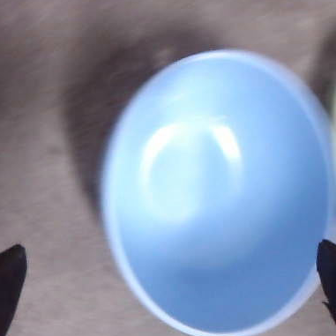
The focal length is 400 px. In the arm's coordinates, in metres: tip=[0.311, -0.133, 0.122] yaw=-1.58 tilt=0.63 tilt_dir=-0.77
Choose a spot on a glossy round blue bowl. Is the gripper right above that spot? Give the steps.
Glossy round blue bowl: at (215, 197)
Going straight down, the gripper lands at: (89, 226)
Error right in the image ≈ 0.076 m
Error up in the image ≈ 0.015 m
Image right, in the arm's axes = (cos(yaw), sin(yaw)) = (cos(-1.58), sin(-1.58)) = (-0.009, -1.000)
Image up, in the arm's axes = (-sin(yaw), cos(yaw)) = (1.000, -0.009)
Move = error right × image right + error up × image up = 0.076 × (-0.009, -1.000) + 0.015 × (1.000, -0.009) = (0.014, -0.076) m
New position = tip + move = (0.311, -0.133) + (0.014, -0.076) = (0.325, -0.209) m
Length of the move = √(0.014² + (-0.076)²) = 0.077 m
Lined up (within 0.02 m)? 0.077 ≥ 0.02, so no
